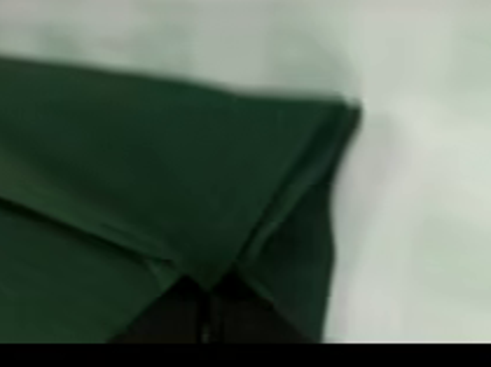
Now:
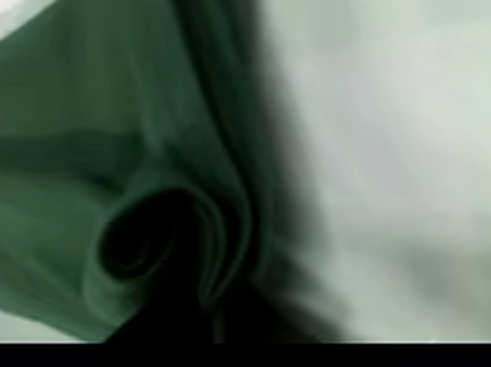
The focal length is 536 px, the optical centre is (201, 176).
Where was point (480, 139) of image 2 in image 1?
[417, 164]
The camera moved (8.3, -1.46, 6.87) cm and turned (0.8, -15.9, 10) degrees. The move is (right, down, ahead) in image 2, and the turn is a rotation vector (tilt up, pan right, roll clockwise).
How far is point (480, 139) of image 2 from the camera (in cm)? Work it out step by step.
Same point in image 1: (417, 164)
Lens distortion: small
With the camera's turn undone = (417, 164) rotated by (-0.8, 15.9, -10) degrees = (610, 112)
Shift in x = 610 − 480 = 130 px
Pixels from centre = 610 − 201 = 409 px
Depth = (focal length × move right − pixels from centre × move ahead) ÷ shift = (536 × 8.3 − 409 × 6.87) ÷ 130 = (4448.8 − 2809.83) ÷ 130 = 1638.97 ÷ 130 = 12.6 cm
